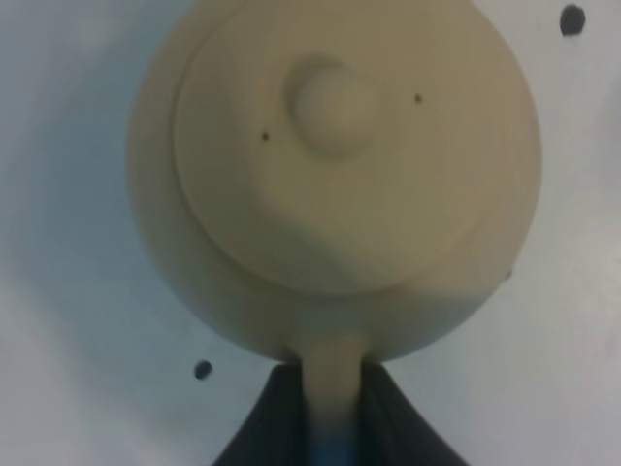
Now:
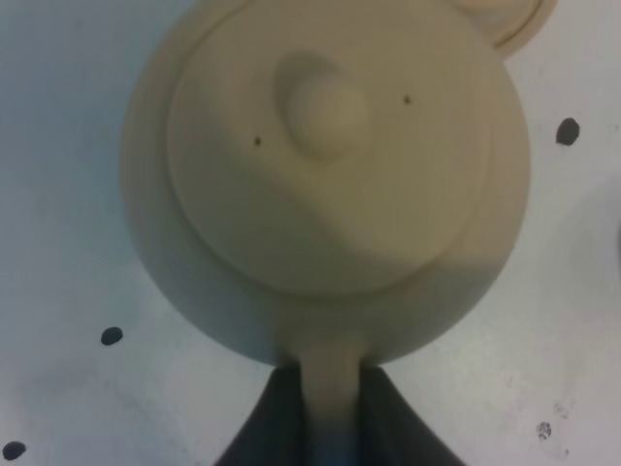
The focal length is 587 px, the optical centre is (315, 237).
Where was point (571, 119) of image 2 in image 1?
[574, 5]
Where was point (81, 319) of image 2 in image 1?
[170, 363]
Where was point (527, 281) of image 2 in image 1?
[583, 193]
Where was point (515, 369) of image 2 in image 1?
[603, 287]
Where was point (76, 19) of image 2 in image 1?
[71, 103]
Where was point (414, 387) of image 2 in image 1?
[501, 337]
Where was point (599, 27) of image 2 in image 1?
out of view
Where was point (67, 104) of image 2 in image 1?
[91, 180]
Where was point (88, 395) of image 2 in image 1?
[201, 427]
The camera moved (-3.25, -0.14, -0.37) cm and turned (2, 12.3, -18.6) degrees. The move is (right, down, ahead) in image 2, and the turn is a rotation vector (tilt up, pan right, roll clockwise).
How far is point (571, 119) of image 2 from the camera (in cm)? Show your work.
In image 1: (574, 5)
Lens distortion: small
Corrected for the turn = (574, 5) rotated by (-2, -12.3, 18.6) degrees = (485, 112)
Shift in x = 485 − 571 = -86 px
Pixels from centre = 485 − 315 = 170 px
Depth = (focal length × move right − pixels from centre × move ahead) / shift = (587 × (-3.25) − 170 × (-0.37)) / (-86) = (-1907.75 − (-62.9)) / (-86) = -1844.85 / (-86) = 21.5 cm
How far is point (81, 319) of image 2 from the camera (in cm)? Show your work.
In image 1: (170, 363)
Lens distortion: small
Corrected for the turn = (170, 363) rotated by (-2, -12.3, 18.6) degrees = (-14, 317)
Shift in x = -14 − 81 = -95 px
Pixels from centre = -14 − 315 = -329 px
Depth = (focal length × move right − pixels from centre × move ahead) / shift = (587 × (-3.25) − (-329) × (-0.37)) / (-95) = (-1907.75 − 121.73) / (-95) = -2029.48 / (-95) = 21.4 cm
